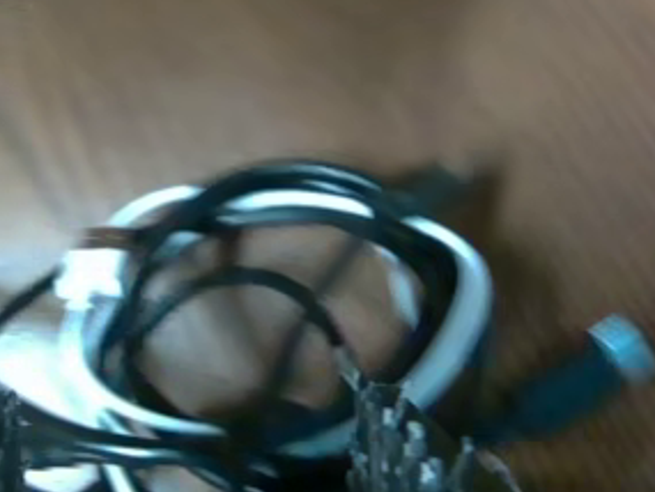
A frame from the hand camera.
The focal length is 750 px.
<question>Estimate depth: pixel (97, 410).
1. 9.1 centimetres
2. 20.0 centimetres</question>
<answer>2. 20.0 centimetres</answer>
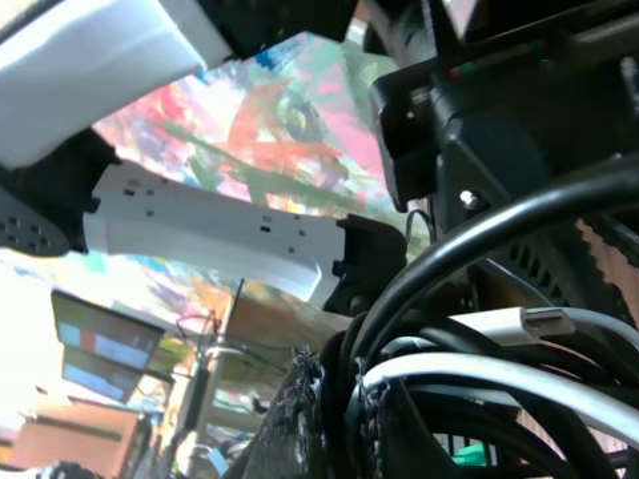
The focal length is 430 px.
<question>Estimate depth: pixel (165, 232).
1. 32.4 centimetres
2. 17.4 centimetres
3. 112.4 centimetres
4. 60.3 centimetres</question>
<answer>1. 32.4 centimetres</answer>
